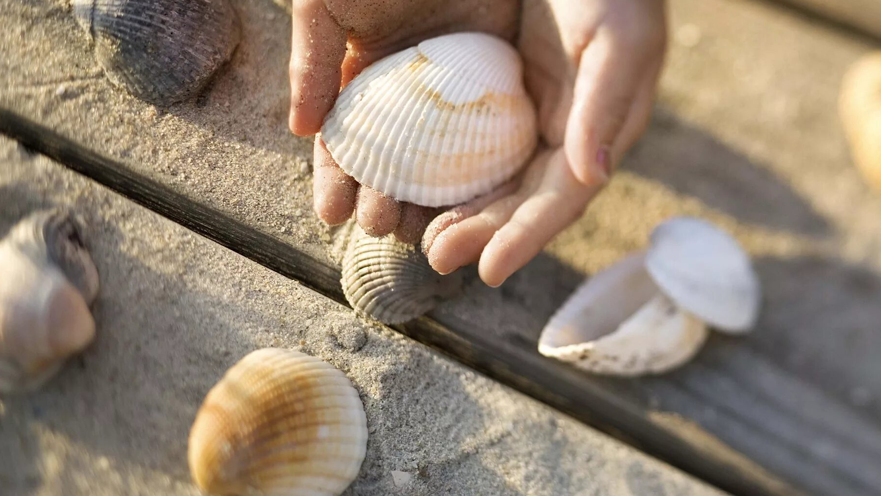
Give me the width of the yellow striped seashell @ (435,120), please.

6.3cm

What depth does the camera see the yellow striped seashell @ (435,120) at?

25.5cm

